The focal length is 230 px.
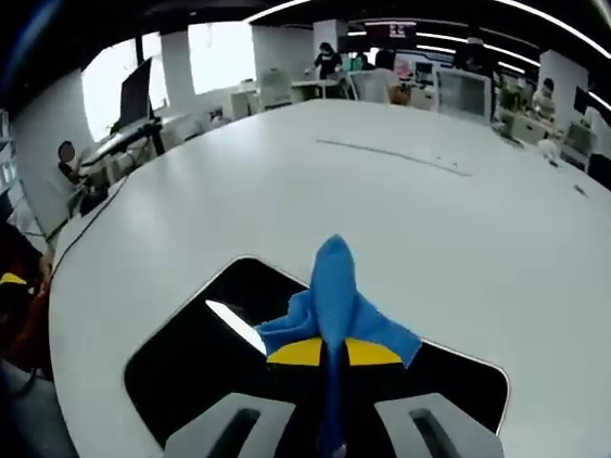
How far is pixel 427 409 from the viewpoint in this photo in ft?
0.14

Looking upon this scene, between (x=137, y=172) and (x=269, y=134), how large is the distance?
392 mm

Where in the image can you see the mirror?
(191, 352)

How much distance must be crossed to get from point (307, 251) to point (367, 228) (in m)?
0.06

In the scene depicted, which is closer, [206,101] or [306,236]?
[306,236]

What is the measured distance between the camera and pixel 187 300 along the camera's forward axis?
16.3 centimetres

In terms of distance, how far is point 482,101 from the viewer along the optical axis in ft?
3.31

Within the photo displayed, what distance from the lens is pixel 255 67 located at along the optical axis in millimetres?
4427

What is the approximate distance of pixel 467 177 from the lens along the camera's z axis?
28.7cm

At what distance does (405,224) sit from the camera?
212mm

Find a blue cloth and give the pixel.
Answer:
(336, 303)

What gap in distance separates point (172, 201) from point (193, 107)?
16.381 feet

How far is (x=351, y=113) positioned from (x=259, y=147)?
380mm

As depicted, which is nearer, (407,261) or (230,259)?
(407,261)

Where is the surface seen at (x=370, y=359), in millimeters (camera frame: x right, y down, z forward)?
(27, 56, 84)

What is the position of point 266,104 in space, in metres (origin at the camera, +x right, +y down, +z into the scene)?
(-0.611, -1.862, 3.053)

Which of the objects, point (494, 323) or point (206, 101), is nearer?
point (494, 323)

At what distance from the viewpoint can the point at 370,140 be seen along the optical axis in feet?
1.37

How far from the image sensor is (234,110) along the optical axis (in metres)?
3.75
